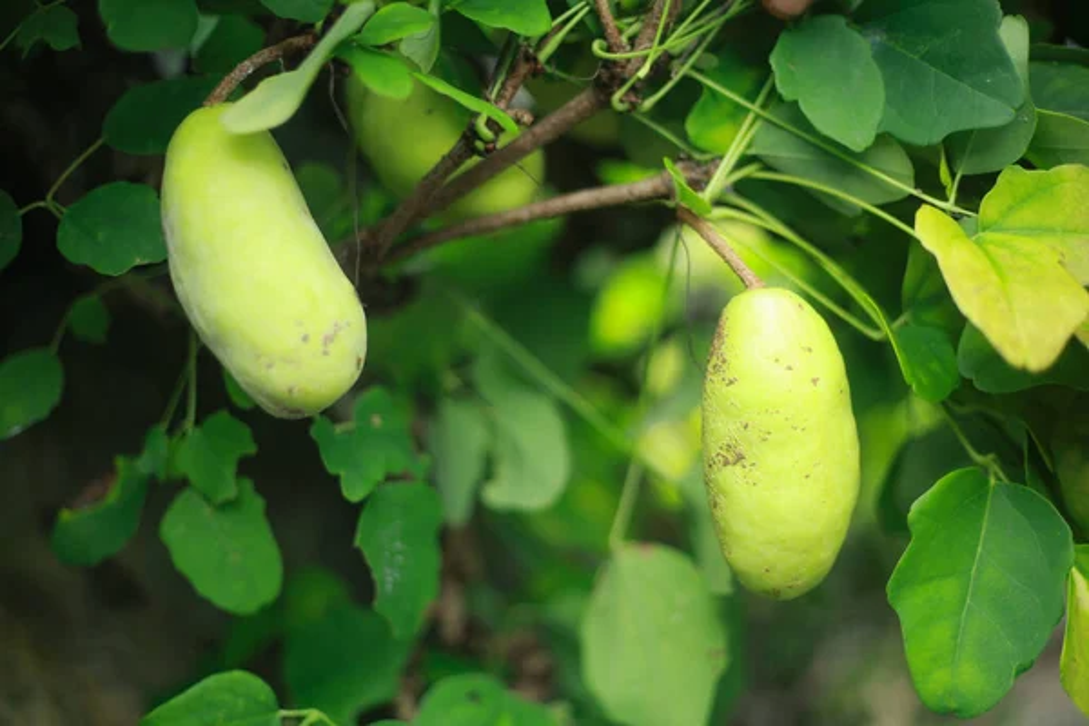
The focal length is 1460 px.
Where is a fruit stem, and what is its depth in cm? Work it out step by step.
Pixel: (260, 62)
Endpoints: (204, 102), (313, 33)
Apparent size = √((313 − 204)² + (102 − 33)²) = 129 px
Actual size ≈ 3.7 cm
Distance from the camera = focal length × actual size / apparent size = 1460 × 3.7 / 129 = 41.9 cm
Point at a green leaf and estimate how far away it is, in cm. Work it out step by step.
Pixel: (979, 588)
Endpoints: (953, 714), (999, 483)
Apparent size = √((999 − 953)² + (714 − 483)²) = 236 px
Actual size ≈ 7.0 cm
Distance from the camera = focal length × actual size / apparent size = 1460 × 7.0 / 236 = 43.3 cm
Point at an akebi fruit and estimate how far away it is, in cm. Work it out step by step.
Pixel: (256, 271)
Endpoints: (187, 118), (322, 409)
Apparent size = √((322 − 187)² + (409 − 118)²) = 321 px
Actual size ≈ 8.6 cm
Distance from the camera = focal length × actual size / apparent size = 1460 × 8.6 / 321 = 39.1 cm
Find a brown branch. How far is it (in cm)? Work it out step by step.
Pixel: (559, 209)
Endpoints: (389, 260), (716, 166)
Apparent size = √((716 − 389)² + (260 − 166)²) = 340 px
Actual size ≈ 11.0 cm
Distance from the camera = focal length × actual size / apparent size = 1460 × 11.0 / 340 = 47.2 cm
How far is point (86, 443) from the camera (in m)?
0.61
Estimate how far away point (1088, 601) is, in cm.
43.6
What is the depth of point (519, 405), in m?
0.62
